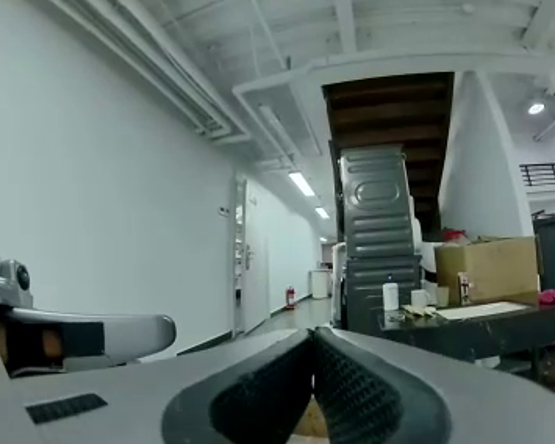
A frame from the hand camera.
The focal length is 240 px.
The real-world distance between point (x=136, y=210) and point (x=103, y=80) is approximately 1025 millimetres.
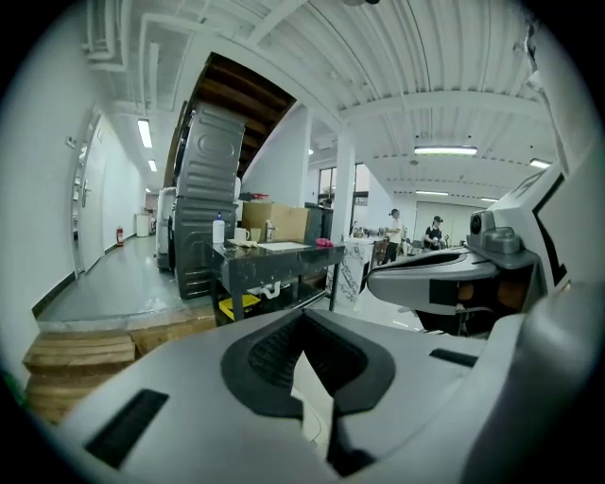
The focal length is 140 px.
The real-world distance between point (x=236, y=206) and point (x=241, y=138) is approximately 664 millimetres.
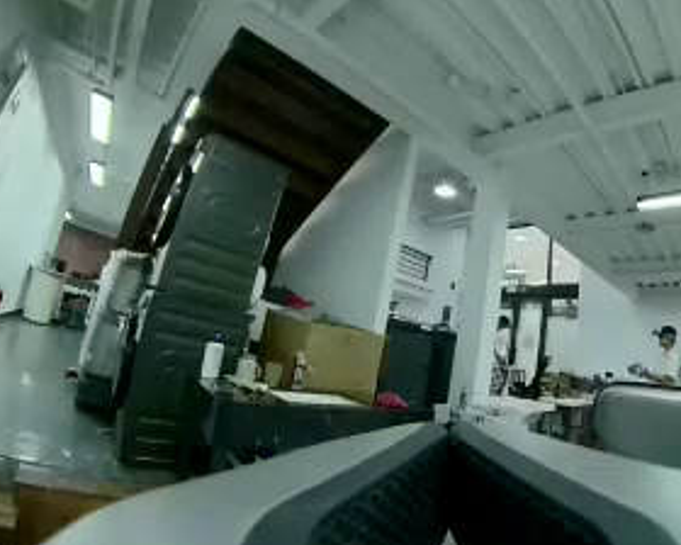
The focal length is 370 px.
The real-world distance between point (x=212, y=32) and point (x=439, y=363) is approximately 2986 millimetres.
